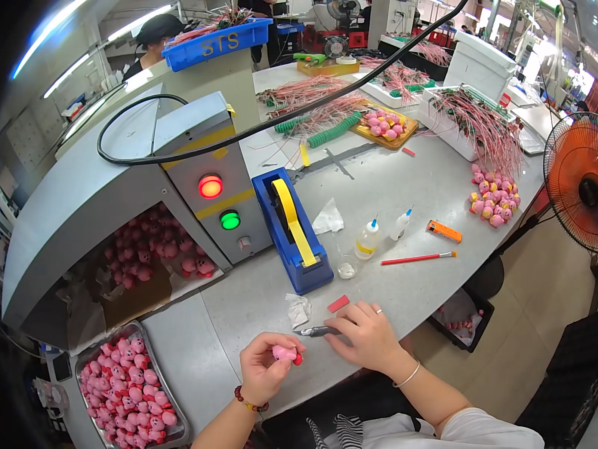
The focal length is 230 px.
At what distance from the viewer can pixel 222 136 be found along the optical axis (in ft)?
0.680

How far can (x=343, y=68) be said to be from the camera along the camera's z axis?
84.0 centimetres

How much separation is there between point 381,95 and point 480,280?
3.748 ft

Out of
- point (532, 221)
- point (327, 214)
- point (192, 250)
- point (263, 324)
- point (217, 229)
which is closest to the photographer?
point (217, 229)

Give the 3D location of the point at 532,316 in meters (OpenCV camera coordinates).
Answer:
(1.552, 0.614, 0.839)

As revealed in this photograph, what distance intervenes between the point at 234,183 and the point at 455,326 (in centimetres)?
122.9

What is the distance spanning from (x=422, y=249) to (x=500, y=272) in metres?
1.179

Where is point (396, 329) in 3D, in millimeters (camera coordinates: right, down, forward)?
(162, 179, 335)

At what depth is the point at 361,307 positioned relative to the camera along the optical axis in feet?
1.045

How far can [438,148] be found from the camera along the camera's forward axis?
56.7 cm

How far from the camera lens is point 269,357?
258 millimetres

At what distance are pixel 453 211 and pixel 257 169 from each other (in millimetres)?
481

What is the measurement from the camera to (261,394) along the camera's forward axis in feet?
0.736

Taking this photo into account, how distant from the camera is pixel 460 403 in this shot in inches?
8.82

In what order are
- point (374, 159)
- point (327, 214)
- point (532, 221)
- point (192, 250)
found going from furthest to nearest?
point (532, 221)
point (374, 159)
point (327, 214)
point (192, 250)

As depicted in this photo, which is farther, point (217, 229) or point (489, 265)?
point (489, 265)

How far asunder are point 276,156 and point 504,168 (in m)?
0.676

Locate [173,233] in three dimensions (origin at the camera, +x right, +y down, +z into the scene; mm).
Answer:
(-257, 14, 419)

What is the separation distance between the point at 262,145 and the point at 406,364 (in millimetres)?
601

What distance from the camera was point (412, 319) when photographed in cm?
33.9

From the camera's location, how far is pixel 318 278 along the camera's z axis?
355mm

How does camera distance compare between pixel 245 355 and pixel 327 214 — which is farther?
pixel 327 214

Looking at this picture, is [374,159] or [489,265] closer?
[374,159]
